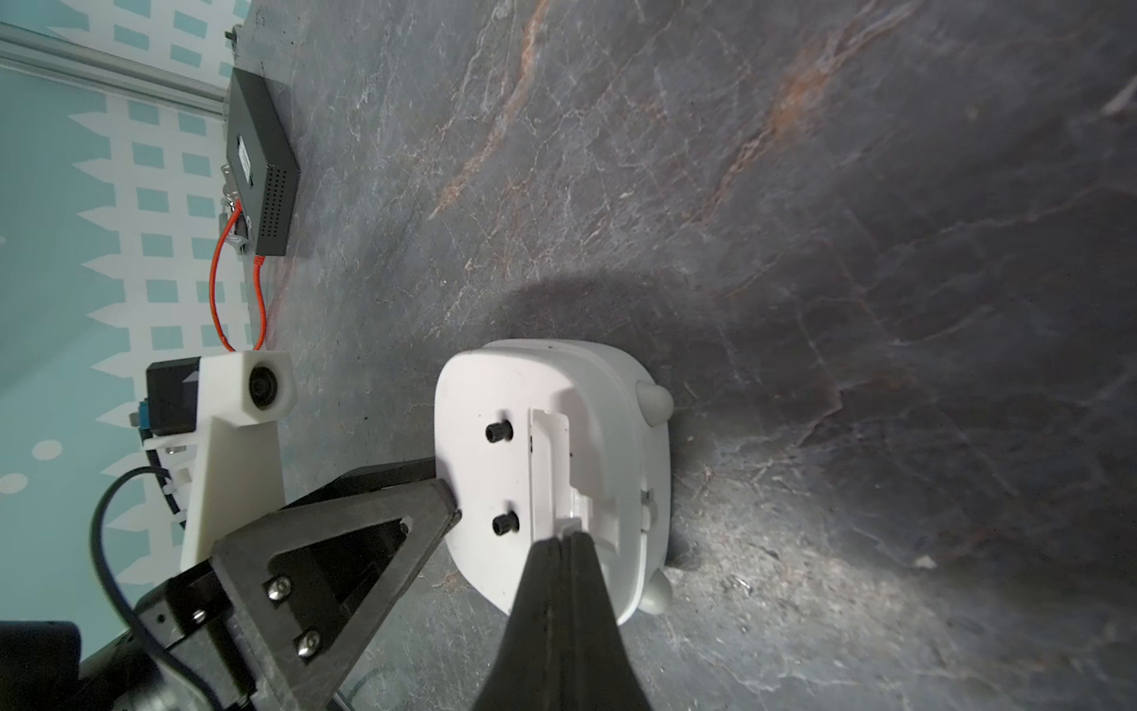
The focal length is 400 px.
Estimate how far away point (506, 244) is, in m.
0.186
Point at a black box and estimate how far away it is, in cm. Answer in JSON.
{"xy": [262, 161], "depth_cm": 36.6}
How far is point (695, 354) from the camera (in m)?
0.129
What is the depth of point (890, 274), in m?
0.095
